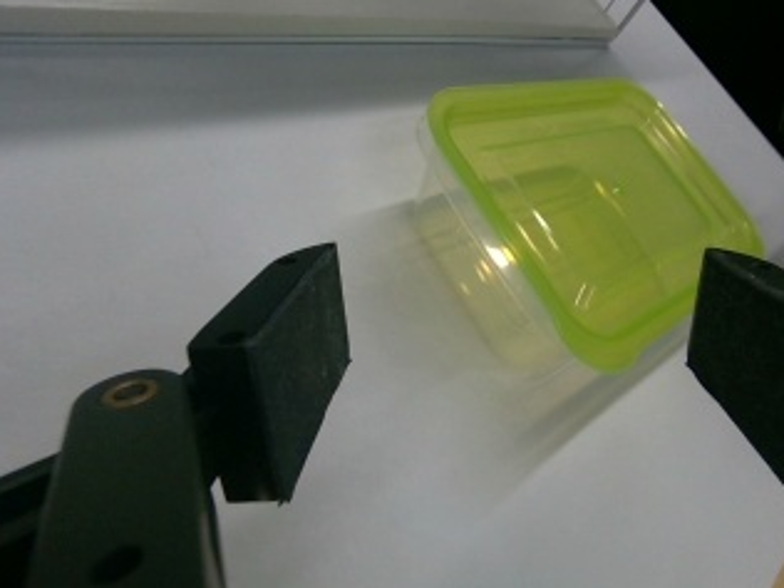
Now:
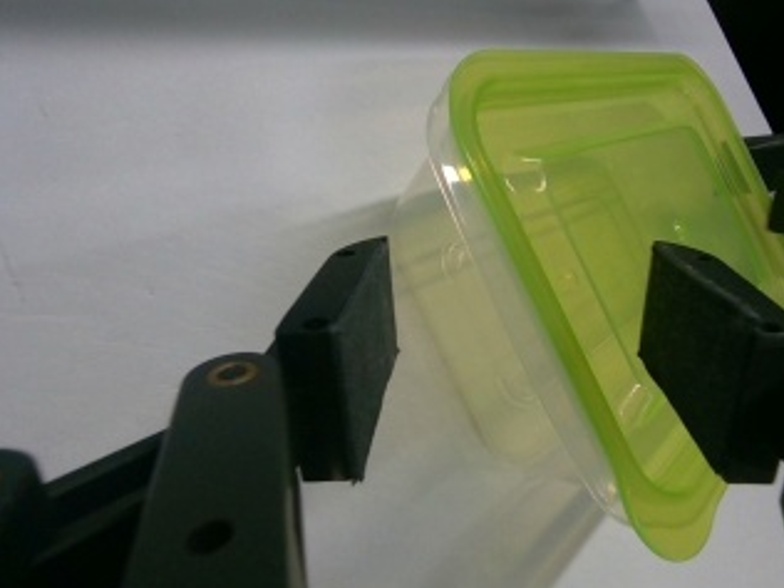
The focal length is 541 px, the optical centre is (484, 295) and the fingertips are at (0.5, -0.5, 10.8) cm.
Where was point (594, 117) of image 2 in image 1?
[550, 126]
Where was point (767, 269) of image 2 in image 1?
[719, 222]
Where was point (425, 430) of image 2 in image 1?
[446, 342]
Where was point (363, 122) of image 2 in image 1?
[390, 154]
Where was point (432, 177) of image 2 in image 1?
[434, 180]
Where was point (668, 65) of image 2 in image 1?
[608, 86]
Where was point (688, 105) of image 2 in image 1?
[632, 113]
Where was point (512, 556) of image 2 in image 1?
[520, 430]
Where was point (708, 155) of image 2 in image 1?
[654, 146]
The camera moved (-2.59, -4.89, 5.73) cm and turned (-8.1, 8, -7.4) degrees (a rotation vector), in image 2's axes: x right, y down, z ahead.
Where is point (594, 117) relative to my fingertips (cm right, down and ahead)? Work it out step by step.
Same point in image 1: (550, 126)
Lens distortion: small
Without the rotation = (550, 126) rotated by (8.1, -8, 7.4) degrees = (503, 46)
Shift in x = 503 - 594 = -91 px
Pixels from centre = 503 - 484 = 19 px
Depth = (focal length × move right - pixels from centre × move ahead) / shift = (541 × (-2.59) - 19 × 5.73) / (-91) = (-1401.19 - 108.87) / (-91) = -1510.06 / (-91) = 16.6 cm
Right of the camera = (x - centre x) × depth / focal length = (594 - 484) × 16.6 / 541 = 3.4 cm
Down from the camera = (y - centre y) × depth / focal length = (117 - 295) × 16.6 / 541 = -5.5 cm
From the fingertips = (right, down, depth) - fingertips = (3.4, -5.5, 16.6) - (0.5, -0.5, 10.8) = (2.9, -5.0, 5.8) cm
Between the fingers? no
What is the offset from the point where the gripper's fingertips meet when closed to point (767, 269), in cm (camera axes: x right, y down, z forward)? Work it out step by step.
Same point in image 1: (719, 222)
Lens distortion: small
Without the rotation = (719, 222) rotated by (8.1, -8, 7.4) degrees = (650, 174)
Shift in x = 650 - 767 = -117 px
Pixels from centre = 650 - 484 = 166 px
Depth = (focal length × move right - pixels from centre × move ahead) / shift = (541 × (-2.59) - 166 × 5.73) / (-117) = (-1401.19 - 951.18) / (-117) = -2352.37 / (-117) = 20.1 cm
Right of the camera = (x - centre x) × depth / focal length = (767 - 484) × 20.1 / 541 = 10.5 cm
Down from the camera = (y - centre y) × depth / focal length = (269 - 295) × 20.1 / 541 = -1.0 cm
From the fingertips = (right, down, depth) - fingertips = (10.5, -1.0, 20.1) - (0.5, -0.5, 10.8) = (10.0, -0.5, 9.3) cm
Between the fingers? no
